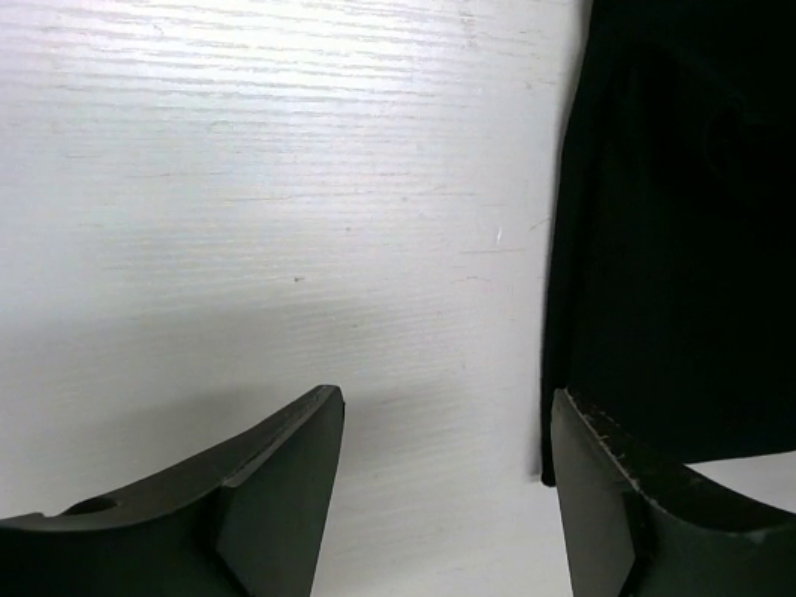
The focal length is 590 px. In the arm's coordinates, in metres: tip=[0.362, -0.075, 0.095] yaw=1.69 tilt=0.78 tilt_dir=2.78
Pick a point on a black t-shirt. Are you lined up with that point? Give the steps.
Black t-shirt: at (748, 239)
Spot straight below the gripper: (362, 339)
Gap right in the picture ≈ 0.186 m
Gap up in the picture ≈ 0.034 m
Picture right, in the arm's axes = (cos(yaw), sin(yaw)) = (cos(1.69), sin(1.69)) = (-0.119, 0.993)
Picture up, in the arm's axes = (-sin(yaw), cos(yaw)) = (-0.993, -0.119)
Move = gap right · picture right + gap up · picture up = 0.186 · (-0.119, 0.993) + 0.034 · (-0.993, -0.119) = (-0.056, 0.181) m
Target = tip + move = (0.362, -0.075) + (-0.056, 0.181) = (0.306, 0.106) m
Distance to move = √((-0.056)² + 0.181²) = 0.189 m
Lined up (within 0.02 m)? 0.189 ≥ 0.02, so no
